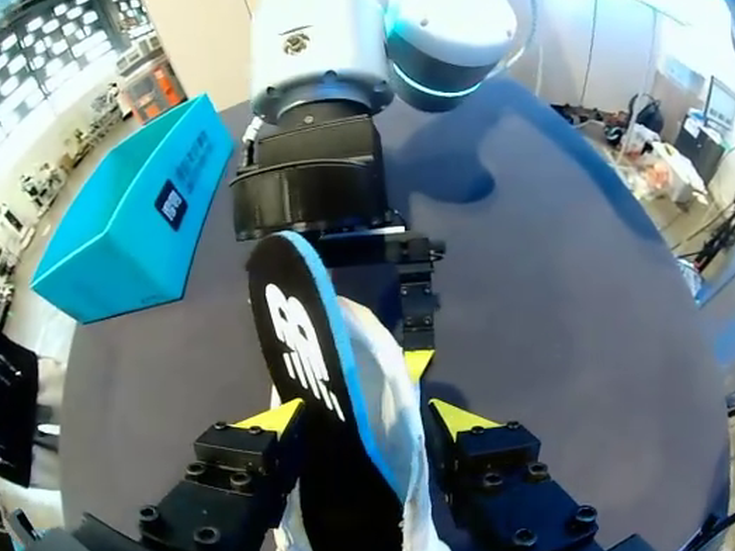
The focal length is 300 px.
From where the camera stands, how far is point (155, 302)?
326 mm

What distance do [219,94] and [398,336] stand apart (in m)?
2.525

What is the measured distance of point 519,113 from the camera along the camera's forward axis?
0.432 m

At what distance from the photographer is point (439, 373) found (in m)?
0.231

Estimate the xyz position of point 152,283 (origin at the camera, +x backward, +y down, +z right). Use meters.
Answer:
(-0.291, 0.006, -0.259)

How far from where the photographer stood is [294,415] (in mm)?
100

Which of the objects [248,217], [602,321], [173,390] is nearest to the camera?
[248,217]

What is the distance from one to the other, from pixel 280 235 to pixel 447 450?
0.095 meters

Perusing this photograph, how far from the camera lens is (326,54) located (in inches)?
5.12

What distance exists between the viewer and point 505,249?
11.19 inches

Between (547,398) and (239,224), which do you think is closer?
(239,224)

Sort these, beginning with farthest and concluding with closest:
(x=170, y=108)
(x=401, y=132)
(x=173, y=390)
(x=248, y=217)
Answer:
(x=170, y=108) > (x=401, y=132) > (x=173, y=390) > (x=248, y=217)

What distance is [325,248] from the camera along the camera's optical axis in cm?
17.8

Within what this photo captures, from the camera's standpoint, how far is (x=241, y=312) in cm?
29.9

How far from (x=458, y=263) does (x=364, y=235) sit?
5.76 inches

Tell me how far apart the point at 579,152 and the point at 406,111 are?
1.002 feet

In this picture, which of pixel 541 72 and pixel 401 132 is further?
pixel 541 72

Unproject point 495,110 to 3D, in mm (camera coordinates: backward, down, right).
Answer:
(-443, -302, 229)

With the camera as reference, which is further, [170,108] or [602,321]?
[170,108]

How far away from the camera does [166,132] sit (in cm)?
46.1

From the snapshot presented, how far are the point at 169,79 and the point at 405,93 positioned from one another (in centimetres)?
396.8

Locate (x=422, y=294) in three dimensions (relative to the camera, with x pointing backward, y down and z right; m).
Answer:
(-0.183, 0.012, 0.034)

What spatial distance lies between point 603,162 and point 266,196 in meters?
0.495
